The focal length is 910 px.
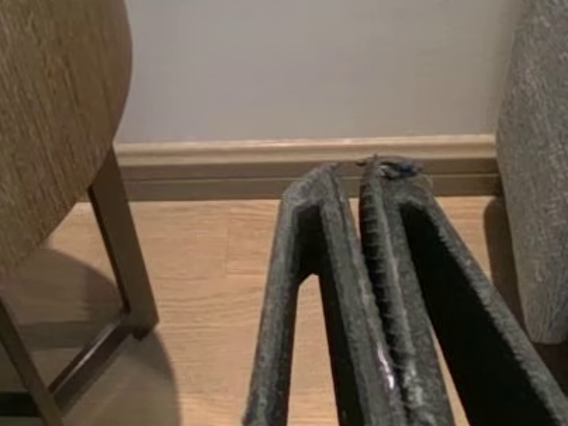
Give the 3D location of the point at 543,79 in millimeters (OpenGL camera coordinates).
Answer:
(166, 87, -601)

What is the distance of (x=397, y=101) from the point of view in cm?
83.6

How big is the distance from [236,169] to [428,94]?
231 millimetres

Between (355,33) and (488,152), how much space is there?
0.219 metres

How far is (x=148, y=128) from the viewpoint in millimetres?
902

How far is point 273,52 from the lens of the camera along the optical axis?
0.796m

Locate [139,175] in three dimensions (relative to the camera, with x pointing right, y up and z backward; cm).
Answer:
(-16.3, 4.3, -101.3)

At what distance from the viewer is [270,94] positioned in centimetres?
84.1

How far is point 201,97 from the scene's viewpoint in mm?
853

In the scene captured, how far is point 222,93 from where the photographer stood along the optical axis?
843 millimetres

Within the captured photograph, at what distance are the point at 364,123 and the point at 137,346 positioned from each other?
1.097ft

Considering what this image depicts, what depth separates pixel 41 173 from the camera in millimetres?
383

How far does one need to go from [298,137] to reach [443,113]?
0.144m

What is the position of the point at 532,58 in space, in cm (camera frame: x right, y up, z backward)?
(16.7, 10.5, -63.0)

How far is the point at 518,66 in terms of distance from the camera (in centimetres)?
69.0

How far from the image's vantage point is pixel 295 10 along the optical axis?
0.754 meters
